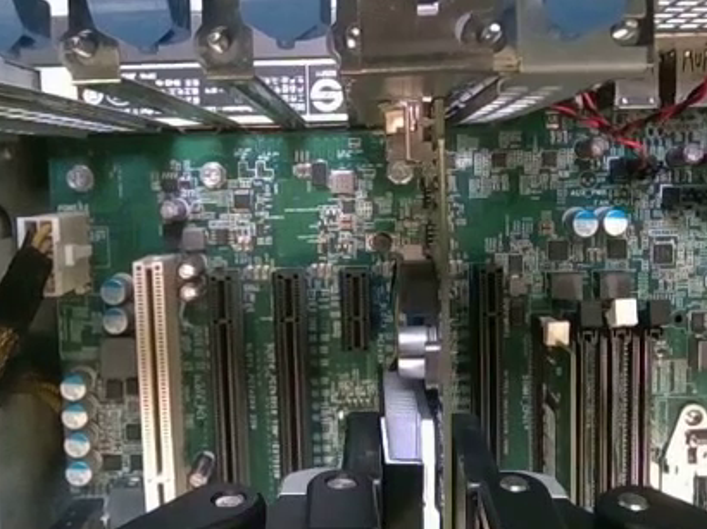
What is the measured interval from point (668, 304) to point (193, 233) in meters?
0.144

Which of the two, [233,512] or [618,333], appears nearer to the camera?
[233,512]

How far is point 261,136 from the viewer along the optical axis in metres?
0.210

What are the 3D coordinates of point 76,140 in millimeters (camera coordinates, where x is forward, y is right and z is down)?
(211, -87, -39)

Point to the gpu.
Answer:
(418,323)

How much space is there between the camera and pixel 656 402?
220mm

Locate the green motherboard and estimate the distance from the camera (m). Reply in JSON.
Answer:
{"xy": [638, 252], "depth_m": 0.213}

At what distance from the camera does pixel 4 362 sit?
0.503 feet

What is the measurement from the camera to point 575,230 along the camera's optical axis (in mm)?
205

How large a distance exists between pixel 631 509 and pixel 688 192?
0.136 m

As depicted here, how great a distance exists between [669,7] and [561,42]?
51mm

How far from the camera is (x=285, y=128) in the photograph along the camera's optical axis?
0.677 ft

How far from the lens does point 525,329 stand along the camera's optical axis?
0.710ft

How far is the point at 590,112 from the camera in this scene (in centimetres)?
19.1

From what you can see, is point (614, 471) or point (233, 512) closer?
point (233, 512)

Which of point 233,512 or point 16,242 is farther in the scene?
point 16,242

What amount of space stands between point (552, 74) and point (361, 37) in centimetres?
3.0

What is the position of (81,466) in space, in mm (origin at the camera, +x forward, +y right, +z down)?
(214, -84, 62)

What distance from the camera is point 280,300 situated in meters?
0.210
